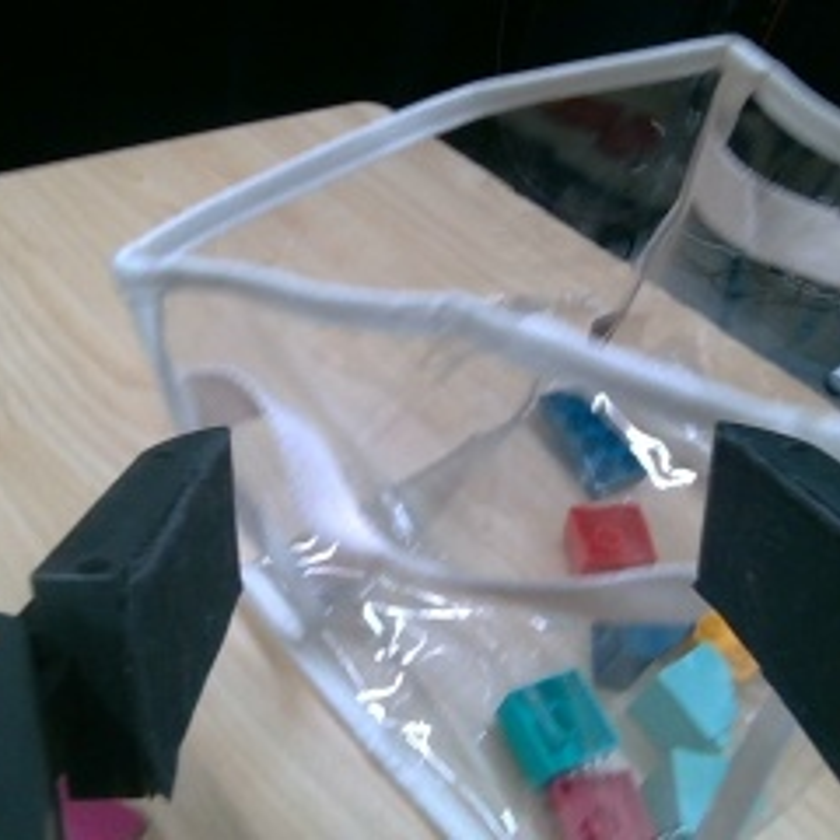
The image puts the small dark blue plastic brick near <586, 442> at a depth of 395 mm.
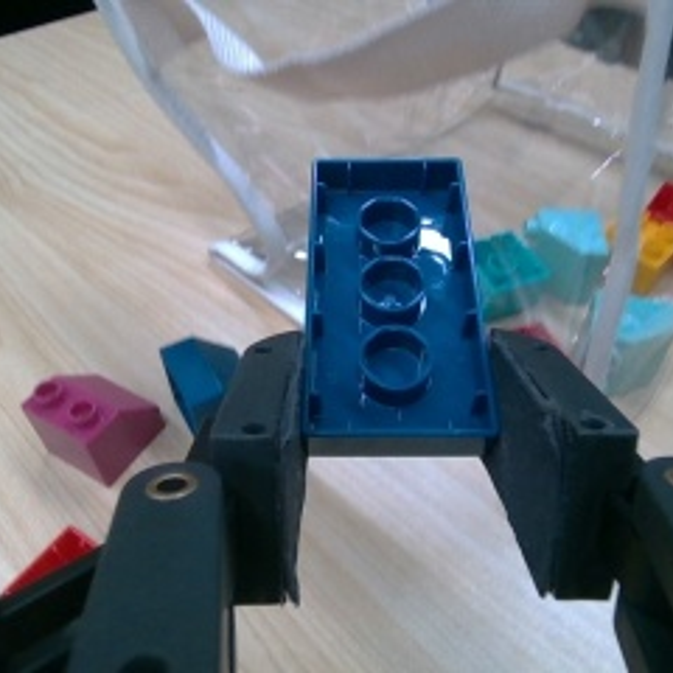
The image puts the blue brick near <399, 399> at a depth of 94 mm.
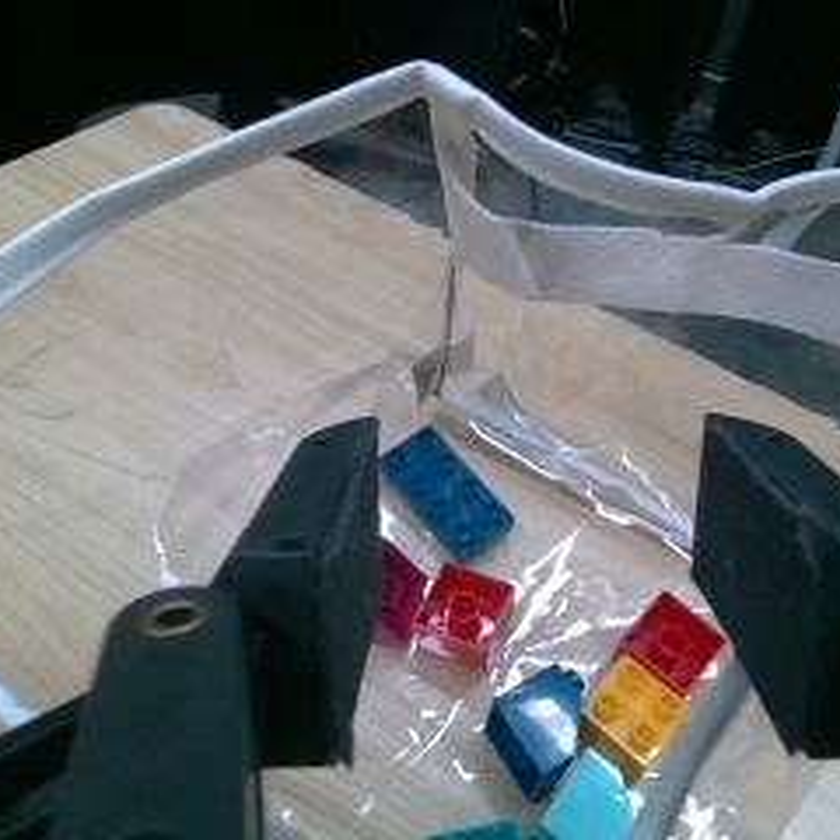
The image puts the small dark blue plastic brick near <446, 495> at a depth of 341 mm.
